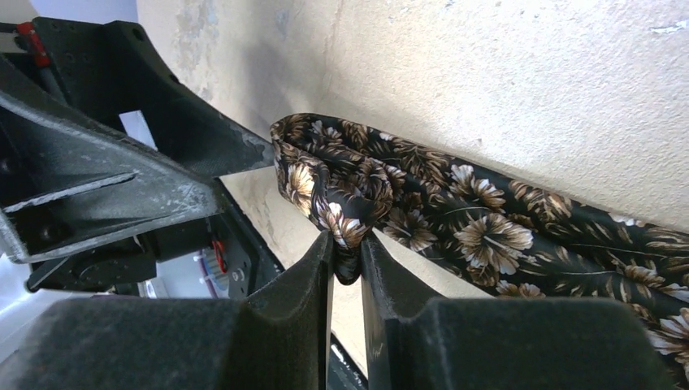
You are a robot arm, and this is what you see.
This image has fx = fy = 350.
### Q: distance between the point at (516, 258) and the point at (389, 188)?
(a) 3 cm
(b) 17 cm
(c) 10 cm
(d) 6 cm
(d) 6 cm

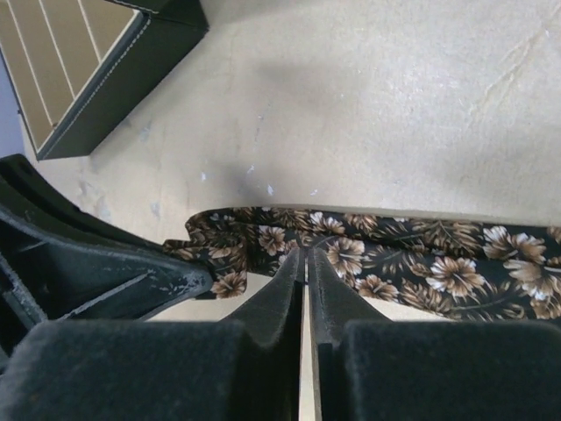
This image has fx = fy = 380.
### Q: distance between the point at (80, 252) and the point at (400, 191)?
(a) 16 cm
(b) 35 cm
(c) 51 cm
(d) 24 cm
(a) 16 cm

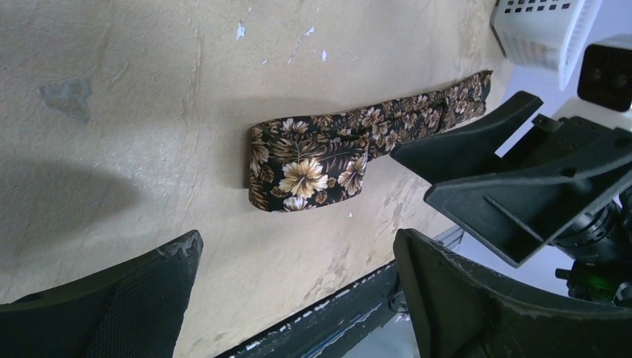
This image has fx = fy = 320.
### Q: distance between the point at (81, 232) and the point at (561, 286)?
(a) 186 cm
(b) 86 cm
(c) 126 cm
(b) 86 cm

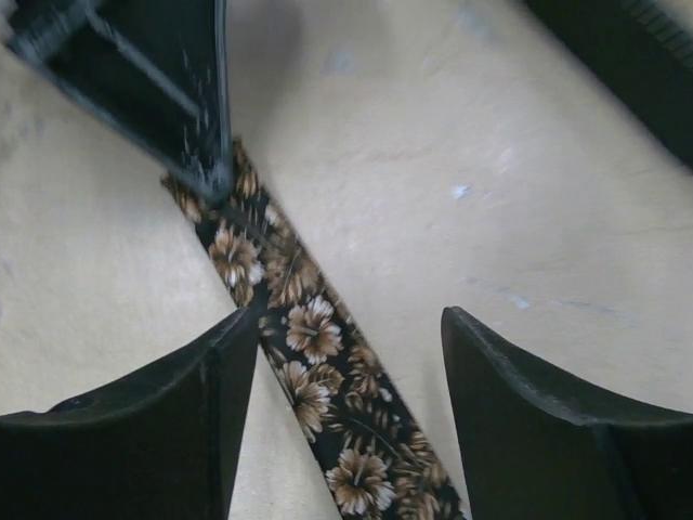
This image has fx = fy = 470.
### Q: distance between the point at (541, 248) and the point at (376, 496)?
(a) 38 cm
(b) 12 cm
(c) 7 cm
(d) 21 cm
(b) 12 cm

